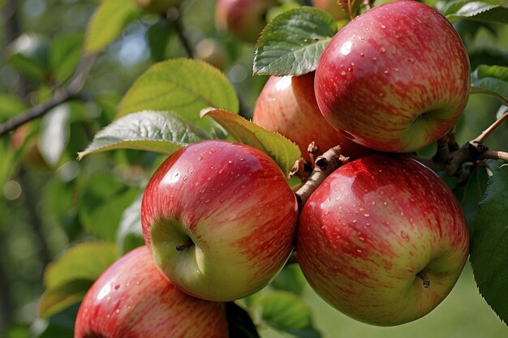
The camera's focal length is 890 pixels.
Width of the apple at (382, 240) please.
approximately 0.071m
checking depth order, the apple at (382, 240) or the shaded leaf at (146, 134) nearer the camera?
the apple
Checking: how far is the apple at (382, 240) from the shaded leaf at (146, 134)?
approximately 0.129m
